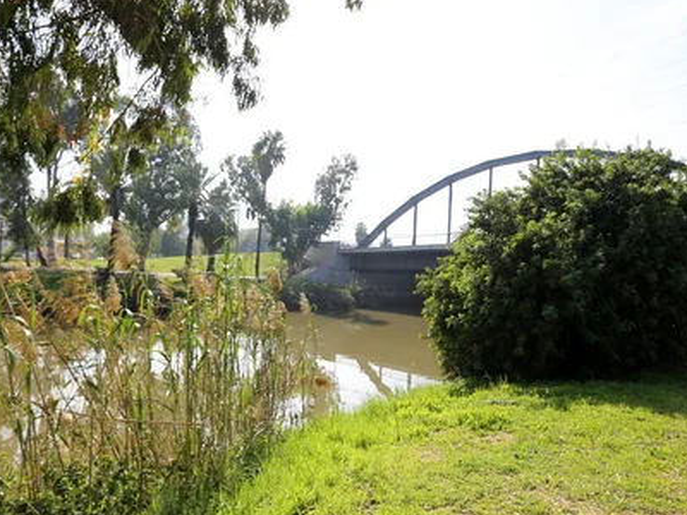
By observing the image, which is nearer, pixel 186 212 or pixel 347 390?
pixel 347 390

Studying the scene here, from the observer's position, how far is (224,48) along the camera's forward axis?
518 cm

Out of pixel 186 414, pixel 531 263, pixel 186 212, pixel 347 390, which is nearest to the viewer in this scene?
pixel 186 414

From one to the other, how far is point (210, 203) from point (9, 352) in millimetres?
35921

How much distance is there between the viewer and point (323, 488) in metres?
3.70

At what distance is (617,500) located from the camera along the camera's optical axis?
10.8 feet

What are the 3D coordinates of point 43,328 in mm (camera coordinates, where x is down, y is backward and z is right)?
(515, -3941, -2112)

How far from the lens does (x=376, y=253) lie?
1454 inches

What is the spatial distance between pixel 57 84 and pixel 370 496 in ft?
15.3

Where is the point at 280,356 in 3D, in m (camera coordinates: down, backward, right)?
(1.11, -5.96, -0.69)

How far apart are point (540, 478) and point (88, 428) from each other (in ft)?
10.6

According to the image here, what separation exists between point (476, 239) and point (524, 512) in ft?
21.0

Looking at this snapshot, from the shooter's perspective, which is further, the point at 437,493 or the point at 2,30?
the point at 2,30

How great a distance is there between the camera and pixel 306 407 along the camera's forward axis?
20.8ft

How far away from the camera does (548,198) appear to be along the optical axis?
9238mm

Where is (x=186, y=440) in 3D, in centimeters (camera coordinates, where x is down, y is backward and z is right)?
(140, -410, -119)

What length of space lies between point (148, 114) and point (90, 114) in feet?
1.79

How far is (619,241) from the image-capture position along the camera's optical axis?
26.2ft

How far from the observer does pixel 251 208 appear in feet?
147

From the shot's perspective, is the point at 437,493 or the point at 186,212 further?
the point at 186,212

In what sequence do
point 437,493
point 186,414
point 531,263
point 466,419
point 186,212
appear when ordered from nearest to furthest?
1. point 437,493
2. point 186,414
3. point 466,419
4. point 531,263
5. point 186,212

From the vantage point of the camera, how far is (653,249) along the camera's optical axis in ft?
25.9

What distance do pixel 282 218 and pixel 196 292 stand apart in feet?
129
